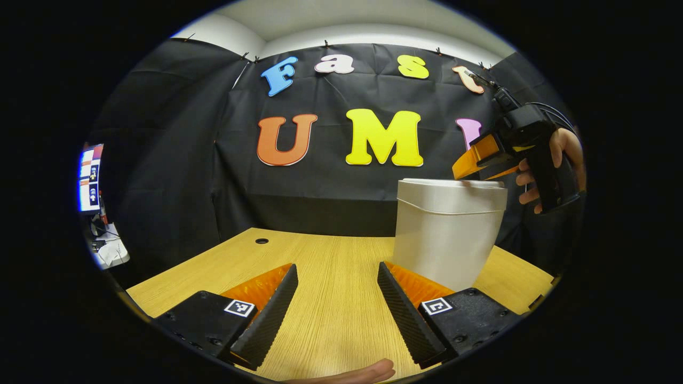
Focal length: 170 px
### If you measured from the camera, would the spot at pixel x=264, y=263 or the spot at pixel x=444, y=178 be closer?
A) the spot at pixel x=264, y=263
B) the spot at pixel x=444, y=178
A)

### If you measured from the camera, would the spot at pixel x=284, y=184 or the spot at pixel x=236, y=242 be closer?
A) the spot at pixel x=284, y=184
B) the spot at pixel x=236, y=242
B)

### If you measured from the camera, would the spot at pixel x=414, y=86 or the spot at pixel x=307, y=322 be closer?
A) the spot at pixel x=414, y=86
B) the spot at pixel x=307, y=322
B)

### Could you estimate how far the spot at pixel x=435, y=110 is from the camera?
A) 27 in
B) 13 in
A)

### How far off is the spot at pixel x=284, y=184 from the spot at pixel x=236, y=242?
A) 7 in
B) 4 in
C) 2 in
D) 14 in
D)

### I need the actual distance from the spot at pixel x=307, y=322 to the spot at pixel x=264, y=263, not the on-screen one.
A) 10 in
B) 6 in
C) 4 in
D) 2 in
A)

